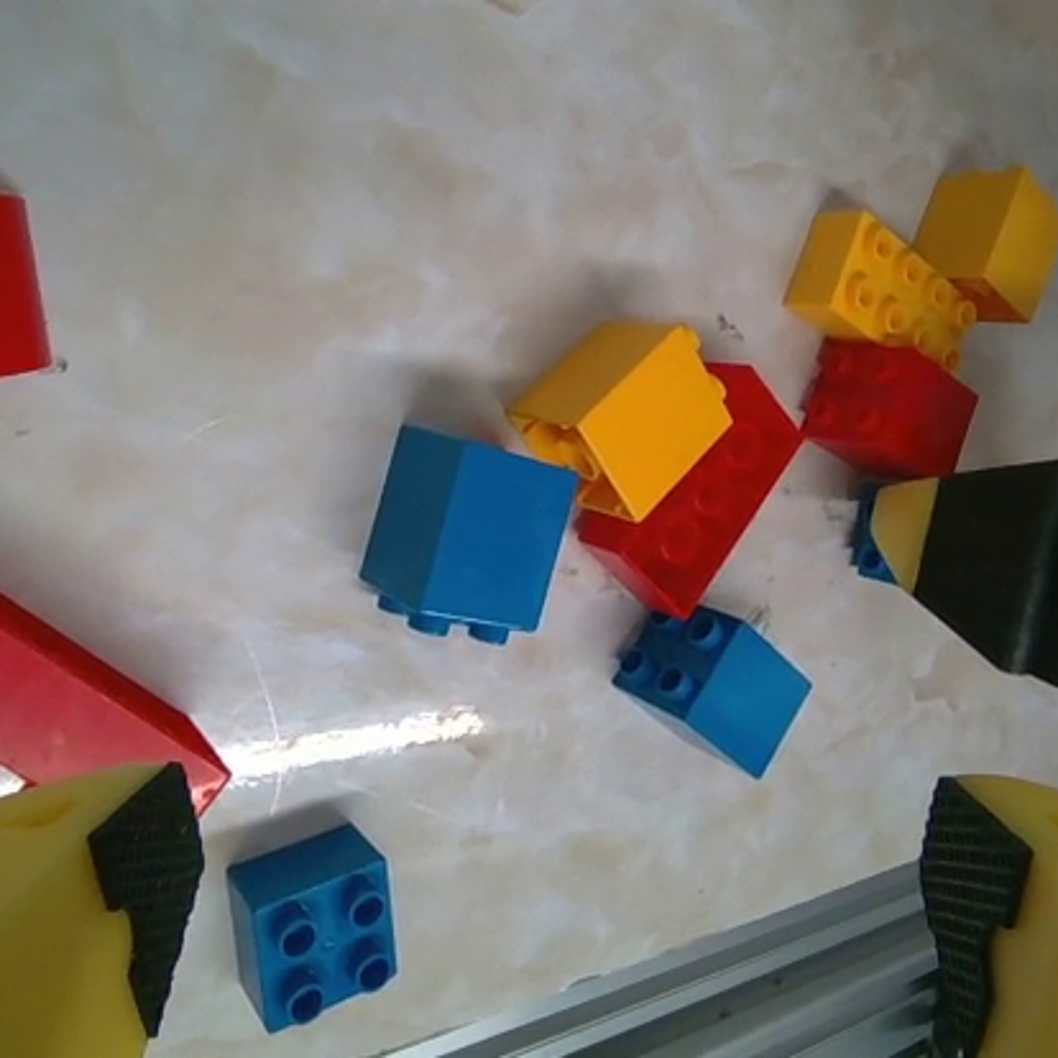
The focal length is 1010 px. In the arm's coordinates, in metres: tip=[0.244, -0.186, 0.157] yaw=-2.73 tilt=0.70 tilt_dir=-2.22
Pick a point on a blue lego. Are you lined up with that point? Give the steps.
Blue lego: pixel (315, 926)
Spot straight below the gripper: (148, 543)
Offset right in the picture ≈ 0.026 m
Offset up in the picture ≈ -0.086 m
Picture right, in the arm's axes = (cos(yaw), sin(yaw)) = (cos(-2.73), sin(-2.73)) = (-0.916, -0.400)
Picture up, in the arm's axes = (-sin(yaw), cos(yaw)) = (0.400, -0.916)
Move = offset right · picture right + offset up · picture up = 0.026 · (-0.916, -0.400) + (-0.086) · (0.400, -0.916) = (-0.058, 0.068) m
Goal = tip + move = (0.244, -0.186) + (-0.058, 0.068) = (0.186, -0.118) m
Distance to move = √((-0.058)² + 0.068²) = 0.089 m
Lined up (within 0.02 m)? 0.089 ≥ 0.02, so no
